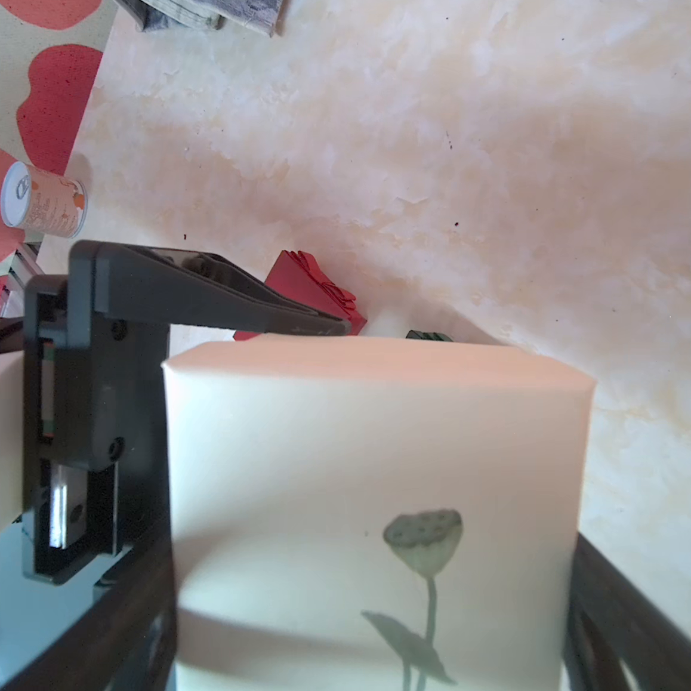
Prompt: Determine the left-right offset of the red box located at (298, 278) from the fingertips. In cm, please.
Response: It's 5.4 cm left.

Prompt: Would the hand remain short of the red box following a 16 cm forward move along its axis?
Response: yes

